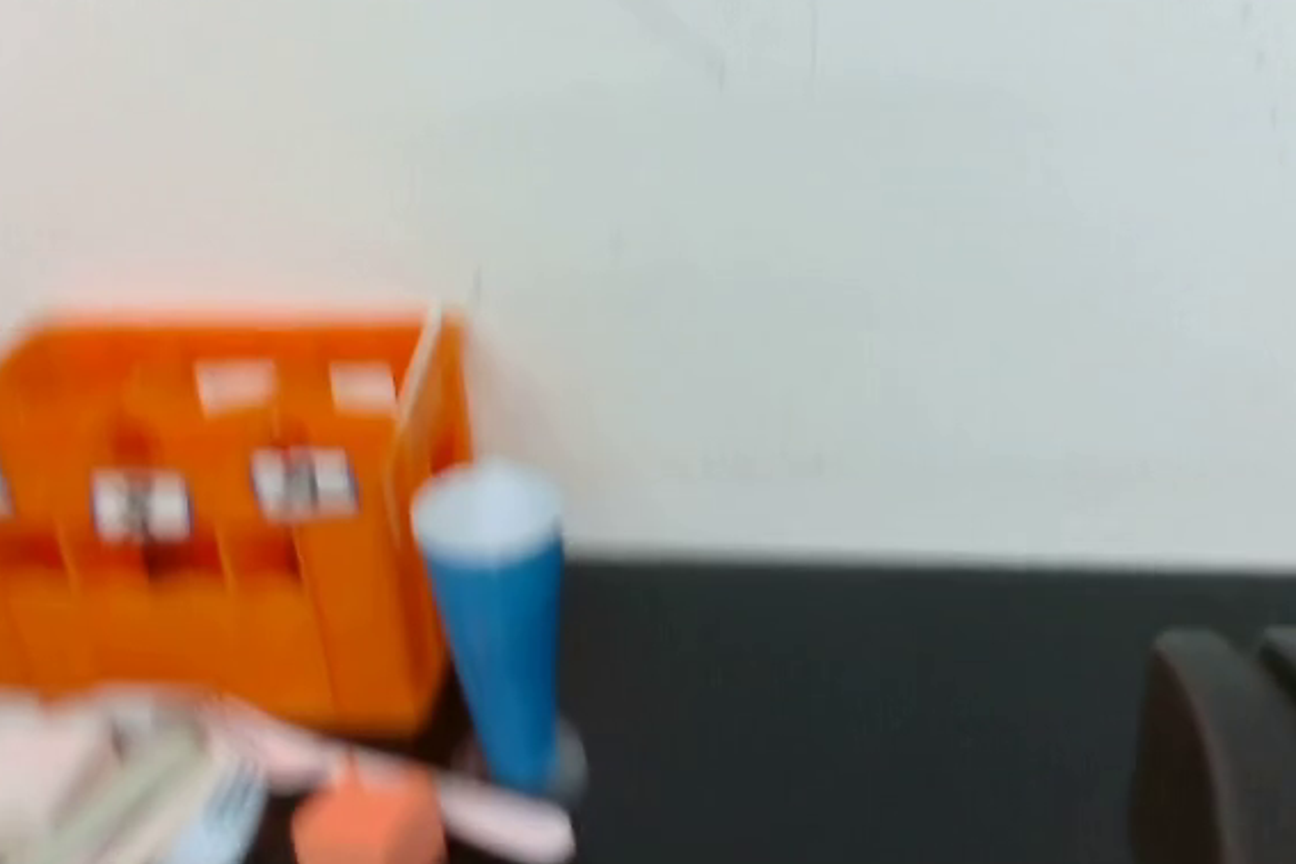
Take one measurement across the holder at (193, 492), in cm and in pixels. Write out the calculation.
Actual size ≈ 17.7 cm
Opposite edges: (219, 321), (219, 693)
Size in the image = 693 - 321 = 372 px
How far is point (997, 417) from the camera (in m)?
0.65
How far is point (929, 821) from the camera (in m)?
0.53
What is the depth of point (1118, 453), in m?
0.65
